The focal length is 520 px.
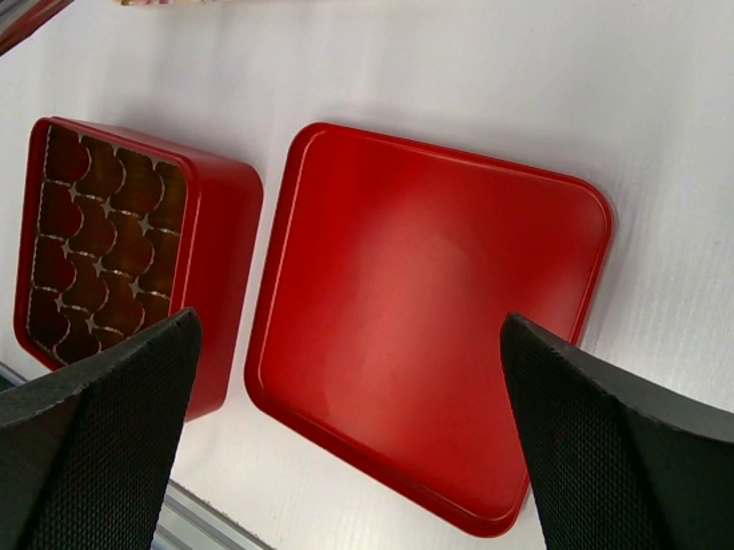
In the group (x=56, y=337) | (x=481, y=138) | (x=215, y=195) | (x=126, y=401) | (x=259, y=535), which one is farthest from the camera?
(x=56, y=337)

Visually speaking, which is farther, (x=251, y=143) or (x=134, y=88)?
(x=134, y=88)

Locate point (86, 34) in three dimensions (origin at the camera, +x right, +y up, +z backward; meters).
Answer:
(-0.237, 0.203, -0.427)

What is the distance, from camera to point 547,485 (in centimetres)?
11.3

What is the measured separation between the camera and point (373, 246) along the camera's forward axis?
11.73 inches

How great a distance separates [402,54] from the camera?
0.279 m

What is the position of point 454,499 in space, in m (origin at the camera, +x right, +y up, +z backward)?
(0.047, -0.121, -0.284)

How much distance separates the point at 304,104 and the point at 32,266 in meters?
0.259

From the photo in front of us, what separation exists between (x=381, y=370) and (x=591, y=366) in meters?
0.206

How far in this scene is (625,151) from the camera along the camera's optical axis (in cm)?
22.8

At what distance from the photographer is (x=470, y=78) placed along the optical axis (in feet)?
0.857

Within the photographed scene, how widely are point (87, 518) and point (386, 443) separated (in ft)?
0.757

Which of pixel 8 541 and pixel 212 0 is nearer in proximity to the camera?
pixel 8 541

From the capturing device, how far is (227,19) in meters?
0.343

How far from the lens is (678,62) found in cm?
21.5

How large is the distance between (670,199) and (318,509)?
0.268 meters

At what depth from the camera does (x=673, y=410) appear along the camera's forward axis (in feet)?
0.264

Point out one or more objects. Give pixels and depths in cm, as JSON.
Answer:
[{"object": "white table", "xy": [623, 75], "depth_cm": 22.6}, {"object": "red lid", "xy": [425, 314], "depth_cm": 28.4}, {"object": "red box", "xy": [216, 289], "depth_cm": 32.8}]
